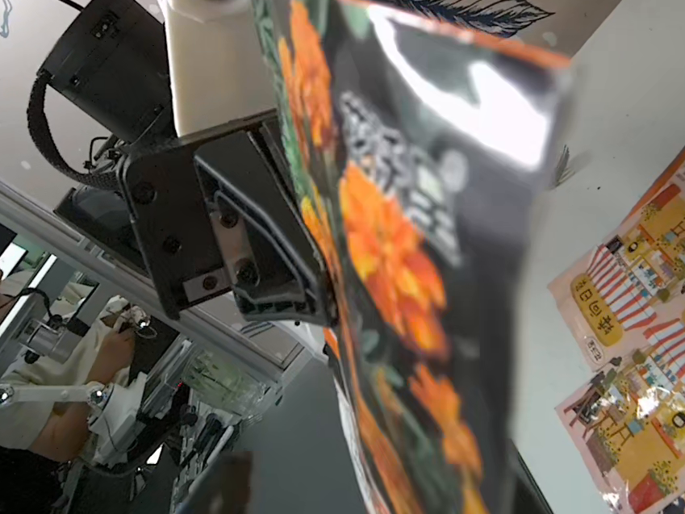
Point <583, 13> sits 31 inches from the camera.
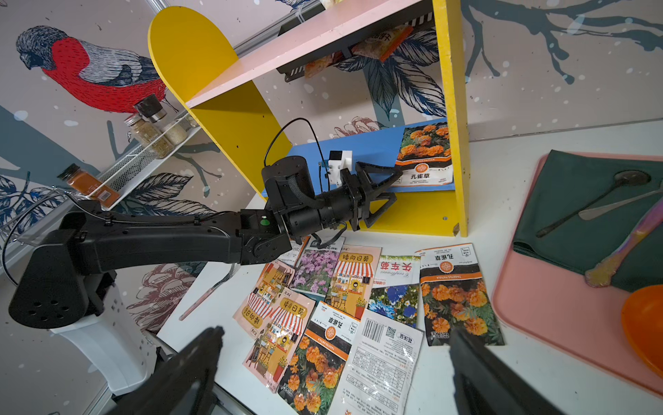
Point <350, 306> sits 19 inches from the camera.
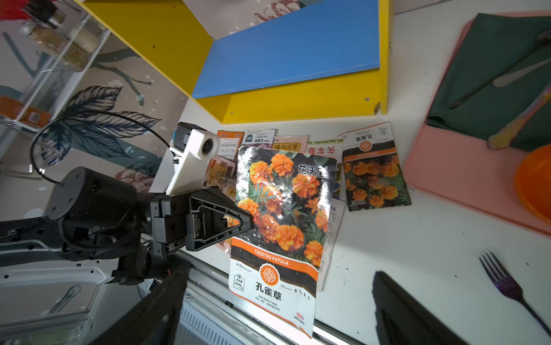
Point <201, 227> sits 9 inches from the camera.
